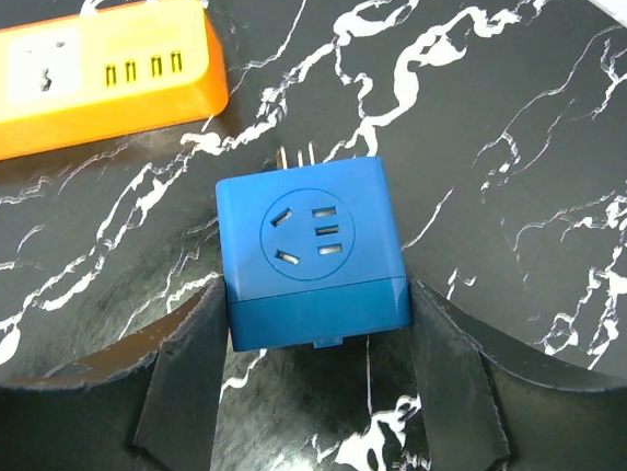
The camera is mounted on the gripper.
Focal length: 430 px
> Quick one: point x=366, y=238 or point x=237, y=115, which is farther out from the camera? Reply in plain English.
That's point x=237, y=115.
> Tell me the distance from the viewpoint to point x=540, y=78. [inches] Reply in plain English.
8.3 inches from the camera.
> Looking at this photo, what's the depth of point x=258, y=321, in inches? Reply in plain English.
Maybe 5.4 inches.
> Estimate depth: point x=441, y=272. [inches] Reply in plain English.
7.6 inches from the camera.
> Looking at this photo, what's the depth of point x=66, y=199, in inches? Reply in plain English.
Close to 8.6 inches.
> depth from camera for point x=618, y=150
[inches] Reply in plain English.
Its depth is about 7.8 inches.
> how far apart point x=618, y=150 and point x=258, y=321
[inches] Reply in plain English.
It's about 7.4 inches.
